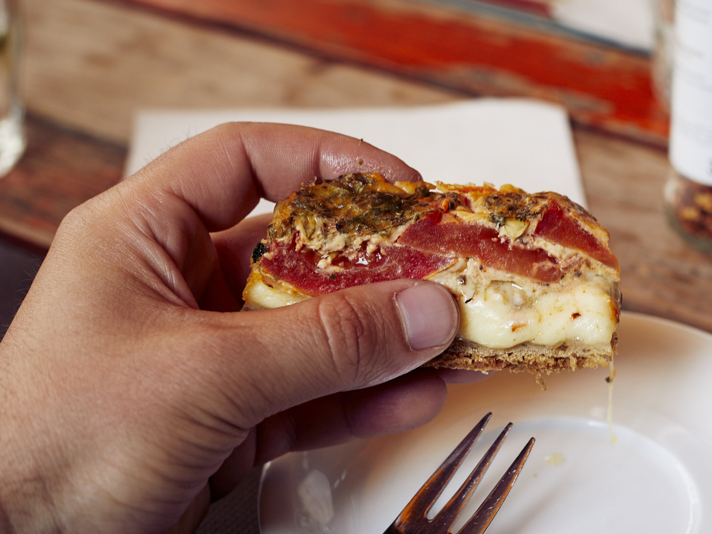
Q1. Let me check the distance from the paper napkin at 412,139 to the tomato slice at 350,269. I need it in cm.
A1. Approximately 15.9 cm

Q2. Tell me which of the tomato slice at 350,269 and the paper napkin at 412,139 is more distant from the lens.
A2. The paper napkin

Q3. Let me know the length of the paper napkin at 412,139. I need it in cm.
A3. Approximately 16.0 cm

